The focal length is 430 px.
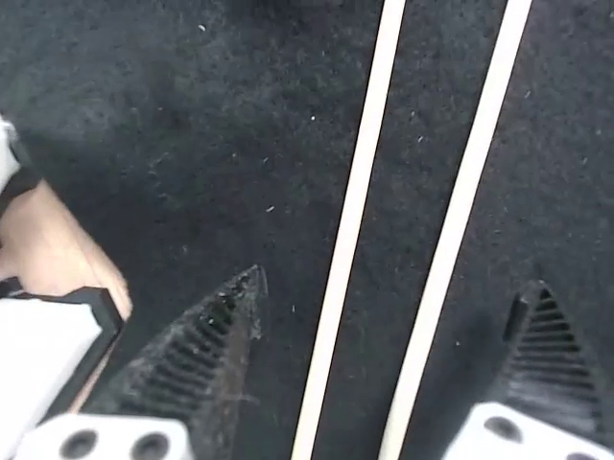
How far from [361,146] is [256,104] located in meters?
0.035

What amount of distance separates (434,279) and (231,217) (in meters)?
0.067

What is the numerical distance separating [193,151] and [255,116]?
0.023 m

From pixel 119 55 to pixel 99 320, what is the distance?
0.083 metres

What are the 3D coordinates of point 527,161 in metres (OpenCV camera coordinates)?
(0.069, -0.019, 0.134)

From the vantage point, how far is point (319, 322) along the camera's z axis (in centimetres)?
13.9

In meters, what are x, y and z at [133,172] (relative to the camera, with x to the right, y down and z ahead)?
(-0.053, -0.016, 0.139)

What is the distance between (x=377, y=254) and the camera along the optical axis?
13.8cm

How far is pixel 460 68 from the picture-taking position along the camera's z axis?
13.4cm

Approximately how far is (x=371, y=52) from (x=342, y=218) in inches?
2.04

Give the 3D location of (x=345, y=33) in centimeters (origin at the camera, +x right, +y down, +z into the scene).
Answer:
(1.4, -5.9, 13.4)

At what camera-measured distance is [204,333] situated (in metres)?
0.101

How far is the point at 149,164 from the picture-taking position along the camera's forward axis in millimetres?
140

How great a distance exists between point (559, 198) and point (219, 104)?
11.0cm

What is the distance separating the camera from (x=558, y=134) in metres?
0.133

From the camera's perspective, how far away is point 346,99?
0.136 meters

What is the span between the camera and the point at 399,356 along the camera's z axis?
0.139 metres

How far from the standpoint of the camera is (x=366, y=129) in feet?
0.447
